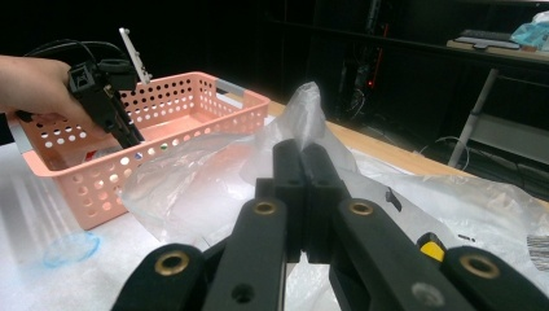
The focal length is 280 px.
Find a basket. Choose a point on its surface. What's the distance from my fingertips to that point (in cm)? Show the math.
Where the fingertips would meet: pixel (296, 171), depth ~ 11.2 cm
Basket: pixel (180, 106), depth ~ 54.0 cm
Ahead = object depth - fingertip depth = 54.0 - 11.2 = 42.8 cm
Right of the fingertips ~ -18.8 cm
Down from the fingertips ~ -10.0 cm
Total distance = sqrt(ahead**2 + right**2 + down**2) = sqrt(42.8**2 + (-18.8)**2 + (-10.0)**2) = 47.8 cm
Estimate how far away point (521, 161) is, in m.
1.33
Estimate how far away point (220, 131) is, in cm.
37.8
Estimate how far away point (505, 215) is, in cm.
25.8
